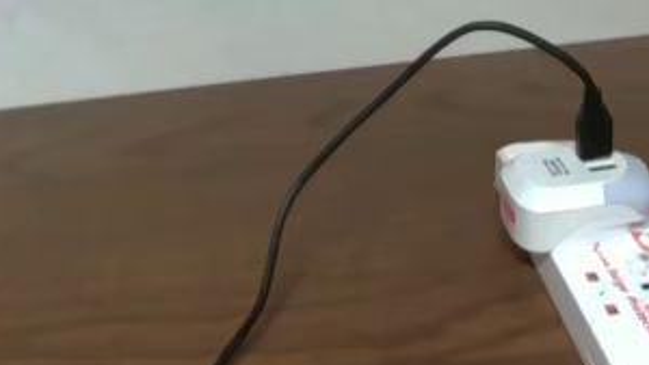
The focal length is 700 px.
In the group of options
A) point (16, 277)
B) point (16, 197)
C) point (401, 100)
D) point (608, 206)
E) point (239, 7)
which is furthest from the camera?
point (239, 7)

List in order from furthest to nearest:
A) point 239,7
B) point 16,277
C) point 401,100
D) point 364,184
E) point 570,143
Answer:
1. point 239,7
2. point 401,100
3. point 364,184
4. point 16,277
5. point 570,143

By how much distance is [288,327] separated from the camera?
1.153ft

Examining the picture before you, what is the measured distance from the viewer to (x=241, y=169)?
0.491 m

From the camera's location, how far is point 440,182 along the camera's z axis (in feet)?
1.470

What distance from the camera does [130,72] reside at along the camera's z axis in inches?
24.12

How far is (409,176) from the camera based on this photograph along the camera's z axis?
457mm

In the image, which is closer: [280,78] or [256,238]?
[256,238]

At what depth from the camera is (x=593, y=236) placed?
0.336m

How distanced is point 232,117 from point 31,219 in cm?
17.3

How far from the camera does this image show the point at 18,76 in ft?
2.000

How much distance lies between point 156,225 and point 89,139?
0.505 ft

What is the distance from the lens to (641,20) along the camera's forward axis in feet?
2.005

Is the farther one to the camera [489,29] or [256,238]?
[489,29]

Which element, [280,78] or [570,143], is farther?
[280,78]

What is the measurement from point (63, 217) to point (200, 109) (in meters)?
0.161

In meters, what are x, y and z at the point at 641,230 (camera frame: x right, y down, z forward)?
(0.154, 0.023, 0.339)

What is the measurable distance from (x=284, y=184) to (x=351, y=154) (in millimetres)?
55

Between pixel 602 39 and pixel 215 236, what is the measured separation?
15.71 inches

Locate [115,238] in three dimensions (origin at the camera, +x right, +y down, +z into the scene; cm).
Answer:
(-12.9, 3.5, 43.5)

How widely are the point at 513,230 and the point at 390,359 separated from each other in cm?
9.0

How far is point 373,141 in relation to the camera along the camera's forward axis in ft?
1.649

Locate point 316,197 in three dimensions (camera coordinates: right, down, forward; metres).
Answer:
(-0.005, 0.010, 0.450)
